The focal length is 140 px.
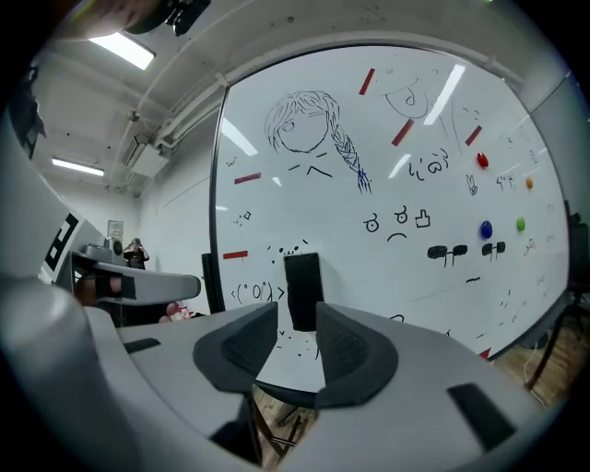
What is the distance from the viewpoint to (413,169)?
0.167m

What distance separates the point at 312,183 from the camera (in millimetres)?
216

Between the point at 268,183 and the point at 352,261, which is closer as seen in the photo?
the point at 352,261

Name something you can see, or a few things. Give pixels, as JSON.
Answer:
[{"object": "eraser", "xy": [302, 289]}]

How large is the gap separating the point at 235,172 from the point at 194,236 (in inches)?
74.70

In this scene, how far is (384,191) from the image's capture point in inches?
7.16

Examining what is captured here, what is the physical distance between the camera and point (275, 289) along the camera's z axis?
0.227 meters

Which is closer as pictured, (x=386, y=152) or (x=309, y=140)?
(x=386, y=152)

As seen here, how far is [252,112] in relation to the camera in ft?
0.881

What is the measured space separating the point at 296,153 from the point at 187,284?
0.821 ft

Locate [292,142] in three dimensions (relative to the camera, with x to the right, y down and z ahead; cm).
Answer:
(-0.9, -17.2, 23.0)

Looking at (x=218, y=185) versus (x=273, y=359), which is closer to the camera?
(x=273, y=359)

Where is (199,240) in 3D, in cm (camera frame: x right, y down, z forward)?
(-127.9, 6.8, 160.1)

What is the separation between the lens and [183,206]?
179.2 cm

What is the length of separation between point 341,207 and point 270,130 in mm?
221

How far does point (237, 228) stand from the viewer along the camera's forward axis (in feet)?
0.841

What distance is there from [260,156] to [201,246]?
179.5 cm

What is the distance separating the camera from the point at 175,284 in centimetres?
10.4
